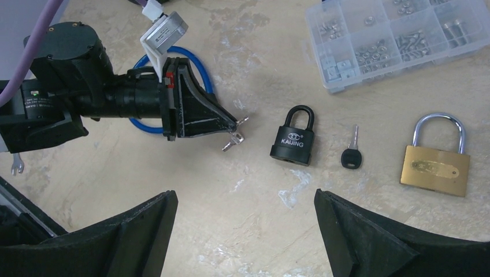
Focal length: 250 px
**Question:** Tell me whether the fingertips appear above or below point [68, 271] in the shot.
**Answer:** above

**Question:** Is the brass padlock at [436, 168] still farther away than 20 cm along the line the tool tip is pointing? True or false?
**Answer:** false

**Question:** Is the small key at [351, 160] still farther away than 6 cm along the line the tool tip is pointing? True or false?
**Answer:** true

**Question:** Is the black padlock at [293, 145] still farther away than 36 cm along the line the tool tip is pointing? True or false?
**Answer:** false

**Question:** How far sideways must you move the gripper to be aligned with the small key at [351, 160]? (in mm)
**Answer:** 145 to the right

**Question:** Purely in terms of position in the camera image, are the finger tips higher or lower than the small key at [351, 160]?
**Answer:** lower

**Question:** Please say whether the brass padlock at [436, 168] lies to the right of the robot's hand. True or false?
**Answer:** true

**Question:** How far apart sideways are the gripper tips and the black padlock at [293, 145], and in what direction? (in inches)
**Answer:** 2.6 to the right

